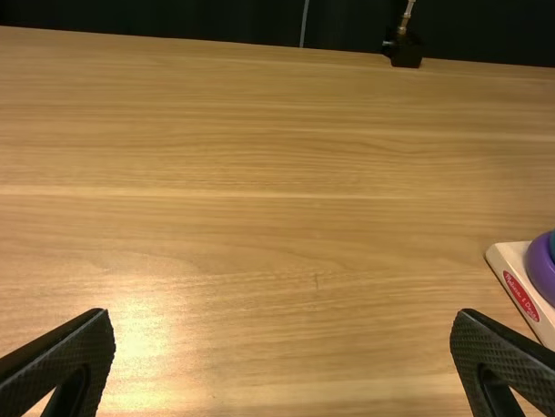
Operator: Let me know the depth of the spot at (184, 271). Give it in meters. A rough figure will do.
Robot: Around 0.25 m
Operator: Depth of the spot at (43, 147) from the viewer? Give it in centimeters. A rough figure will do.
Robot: Around 33 cm
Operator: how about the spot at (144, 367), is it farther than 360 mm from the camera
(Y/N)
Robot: N
